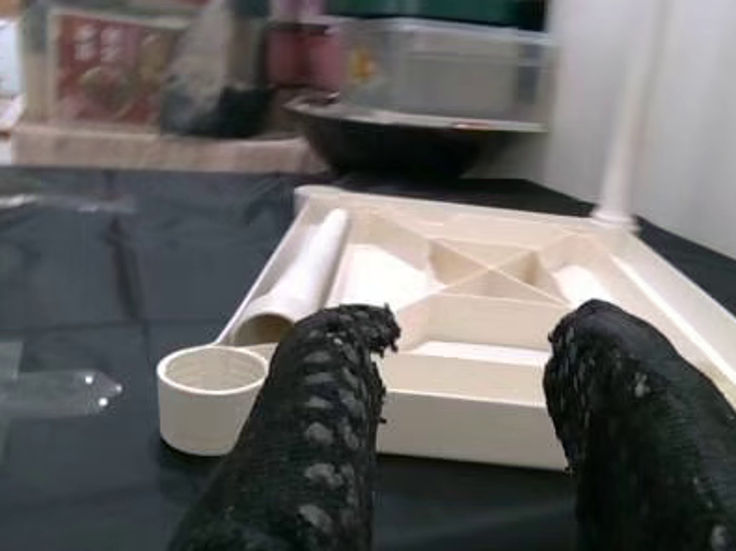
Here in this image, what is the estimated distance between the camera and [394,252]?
2.210ft

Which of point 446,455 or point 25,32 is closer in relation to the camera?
point 446,455

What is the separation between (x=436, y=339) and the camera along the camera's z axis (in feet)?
1.65

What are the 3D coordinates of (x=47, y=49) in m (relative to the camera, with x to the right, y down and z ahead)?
(-0.492, -0.349, 1.189)

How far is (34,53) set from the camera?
1195mm

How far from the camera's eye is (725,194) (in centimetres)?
83.2

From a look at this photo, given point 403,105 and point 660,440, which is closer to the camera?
point 660,440

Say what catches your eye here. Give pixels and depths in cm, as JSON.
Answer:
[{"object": "empty corner socket", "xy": [215, 376], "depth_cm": 37.2}, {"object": "loose white leg", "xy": [289, 280], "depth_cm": 48.3}]

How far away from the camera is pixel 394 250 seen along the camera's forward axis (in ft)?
2.22

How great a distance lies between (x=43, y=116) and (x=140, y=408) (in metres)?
0.97

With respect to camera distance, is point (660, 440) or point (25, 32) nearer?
point (660, 440)

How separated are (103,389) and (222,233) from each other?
31.2 centimetres

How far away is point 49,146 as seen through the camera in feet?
3.88

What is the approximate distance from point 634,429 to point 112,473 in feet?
0.99

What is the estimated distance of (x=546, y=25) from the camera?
111.2 centimetres

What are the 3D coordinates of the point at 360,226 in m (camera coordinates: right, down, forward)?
(-0.006, -0.046, 0.712)

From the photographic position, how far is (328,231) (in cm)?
63.3

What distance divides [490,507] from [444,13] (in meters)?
0.83
